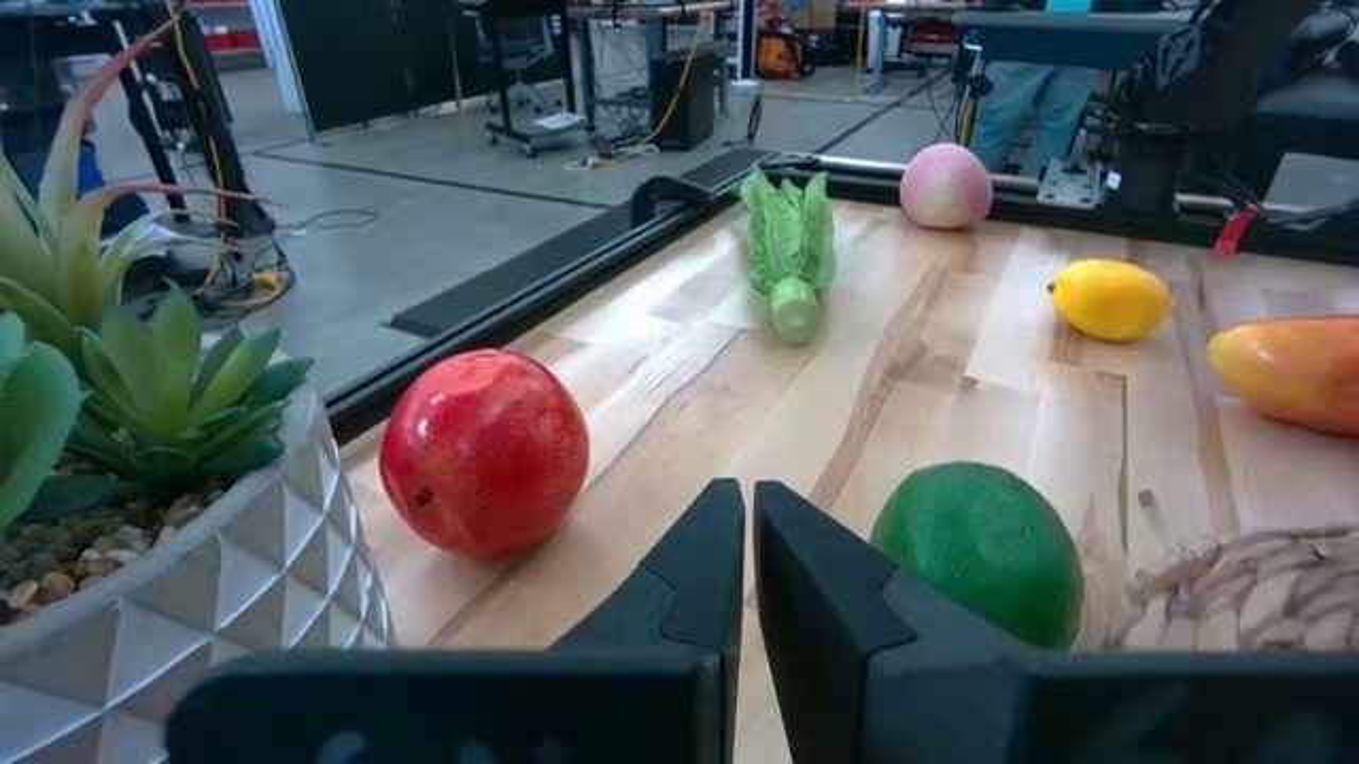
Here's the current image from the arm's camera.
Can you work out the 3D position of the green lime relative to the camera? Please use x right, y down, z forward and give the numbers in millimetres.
(88, 43, 212)
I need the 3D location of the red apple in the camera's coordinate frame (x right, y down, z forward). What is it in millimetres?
(-74, 25, 252)
